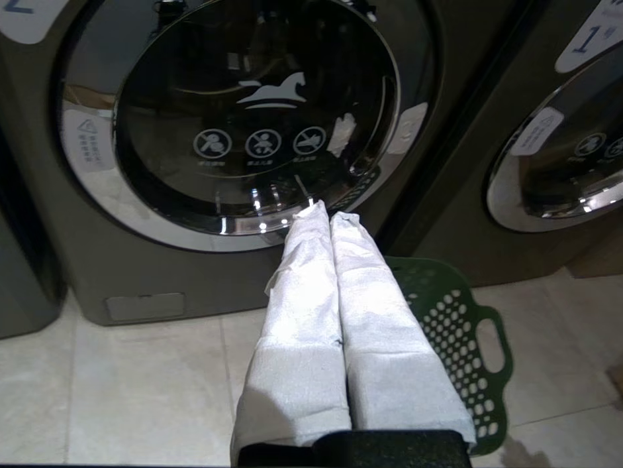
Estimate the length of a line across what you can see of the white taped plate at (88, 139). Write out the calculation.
Real span ≈ 5.6 cm
Endpoints: (64, 143), (110, 137)
Span in pixels = √((110 - 64)² + (143 - 137)²) = 46 px
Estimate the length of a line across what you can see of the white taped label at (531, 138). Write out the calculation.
Real span ≈ 9.4 cm
Endpoints: (518, 155), (555, 109)
Span in pixels = √((555 - 518)² + (155 - 109)²) = 59 px
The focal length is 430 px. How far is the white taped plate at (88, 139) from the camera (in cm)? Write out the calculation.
Depth = focal length × real span / span in pixels = 430 × 5.6 / 46 = 52.3 cm
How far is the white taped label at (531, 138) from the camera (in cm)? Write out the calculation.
Depth = focal length × real span / span in pixels = 430 × 9.4 / 59 = 68.5 cm
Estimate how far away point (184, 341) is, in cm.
104.6
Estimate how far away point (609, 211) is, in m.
0.994
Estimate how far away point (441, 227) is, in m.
0.950
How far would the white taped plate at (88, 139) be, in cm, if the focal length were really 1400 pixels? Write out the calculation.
Depth = focal length × real span / span in pixels = 1400 × 5.6 / 46 = 170.4 cm
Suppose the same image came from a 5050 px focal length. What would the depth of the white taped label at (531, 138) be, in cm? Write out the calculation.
Depth = focal length × real span / span in pixels = 5050 × 9.4 / 59 = 804.6 cm
